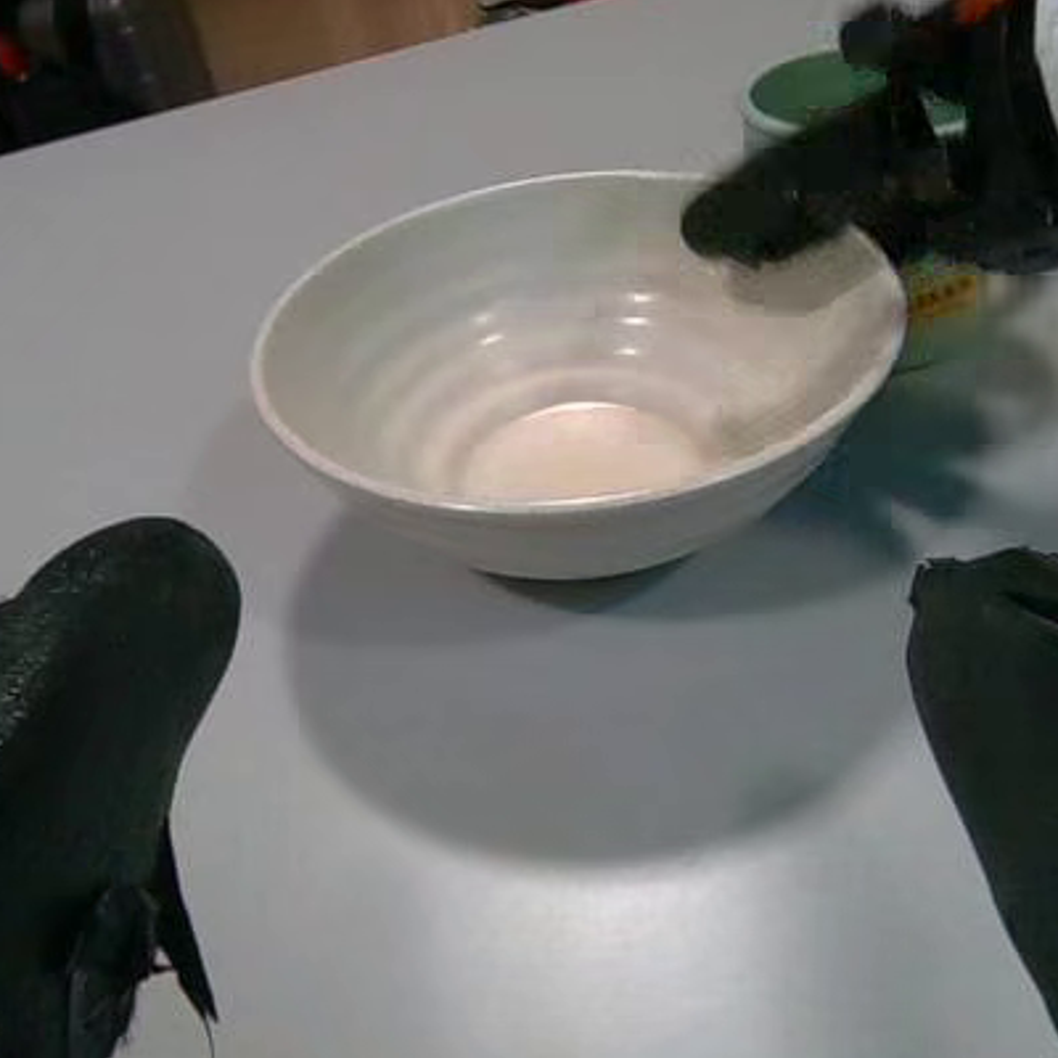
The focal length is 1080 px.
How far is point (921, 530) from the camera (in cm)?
28.4
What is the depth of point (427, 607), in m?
0.288
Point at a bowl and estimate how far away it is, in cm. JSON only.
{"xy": [575, 368], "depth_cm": 33.2}
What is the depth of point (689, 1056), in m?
0.194
